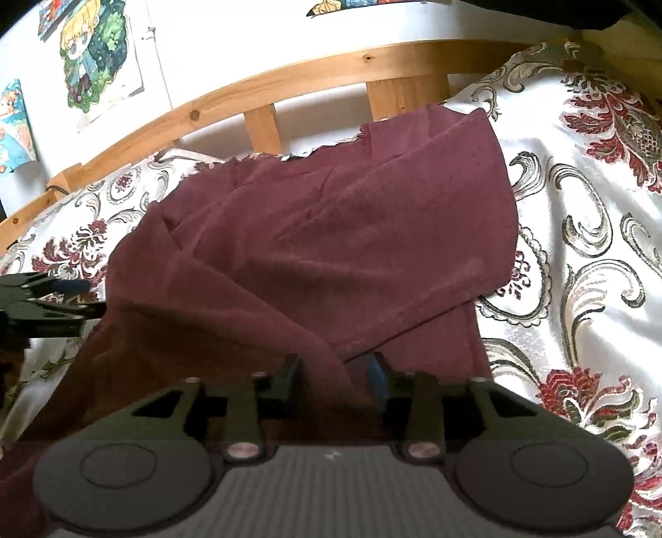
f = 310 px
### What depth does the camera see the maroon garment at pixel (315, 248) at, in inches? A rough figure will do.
approx. 8 inches

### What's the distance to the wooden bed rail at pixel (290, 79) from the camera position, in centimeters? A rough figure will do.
approx. 37 centimeters

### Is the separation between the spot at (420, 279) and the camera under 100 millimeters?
no

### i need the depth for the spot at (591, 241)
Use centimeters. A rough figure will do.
approx. 13 centimeters

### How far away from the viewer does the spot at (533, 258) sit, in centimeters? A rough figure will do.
approx. 17 centimeters

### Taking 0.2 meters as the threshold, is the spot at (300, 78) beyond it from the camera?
yes

